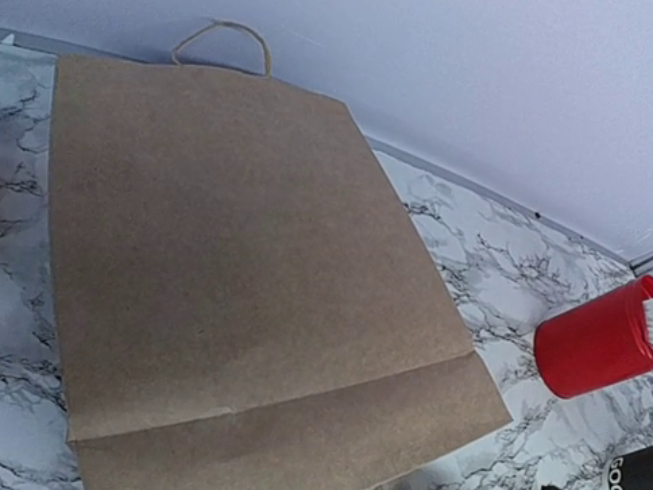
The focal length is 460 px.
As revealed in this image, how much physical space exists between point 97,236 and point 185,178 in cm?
6.5

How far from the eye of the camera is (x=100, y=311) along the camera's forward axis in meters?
0.191

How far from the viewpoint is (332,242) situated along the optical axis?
0.939ft

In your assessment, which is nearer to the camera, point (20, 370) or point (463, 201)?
point (20, 370)

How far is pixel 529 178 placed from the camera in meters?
0.611

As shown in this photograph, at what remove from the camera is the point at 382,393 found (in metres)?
0.243

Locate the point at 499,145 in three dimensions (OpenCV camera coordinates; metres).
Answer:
(0.225, -0.133, 0.557)

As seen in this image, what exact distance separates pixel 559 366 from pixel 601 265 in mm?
326

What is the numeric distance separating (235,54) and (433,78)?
215 millimetres

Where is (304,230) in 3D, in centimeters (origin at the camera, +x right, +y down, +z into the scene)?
(-1.4, -0.9, 27.9)

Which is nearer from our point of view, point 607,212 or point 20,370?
point 20,370

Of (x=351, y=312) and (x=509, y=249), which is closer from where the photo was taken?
(x=351, y=312)

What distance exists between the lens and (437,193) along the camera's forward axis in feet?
1.788

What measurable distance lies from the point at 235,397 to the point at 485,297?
0.371 m

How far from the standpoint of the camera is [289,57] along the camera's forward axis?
1.489ft

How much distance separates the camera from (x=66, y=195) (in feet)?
0.693

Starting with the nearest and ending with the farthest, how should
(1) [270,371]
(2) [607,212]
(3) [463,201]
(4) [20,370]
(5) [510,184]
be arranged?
(1) [270,371]
(4) [20,370]
(3) [463,201]
(5) [510,184]
(2) [607,212]

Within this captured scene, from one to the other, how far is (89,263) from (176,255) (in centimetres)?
4.5

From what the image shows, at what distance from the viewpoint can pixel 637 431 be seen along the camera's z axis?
54.3 centimetres

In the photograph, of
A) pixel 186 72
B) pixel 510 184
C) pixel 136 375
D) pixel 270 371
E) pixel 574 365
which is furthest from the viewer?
pixel 510 184

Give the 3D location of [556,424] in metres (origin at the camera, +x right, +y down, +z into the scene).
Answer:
(0.273, 0.208, 0.462)

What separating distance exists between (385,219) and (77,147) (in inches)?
8.42

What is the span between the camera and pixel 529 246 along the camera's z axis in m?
0.595
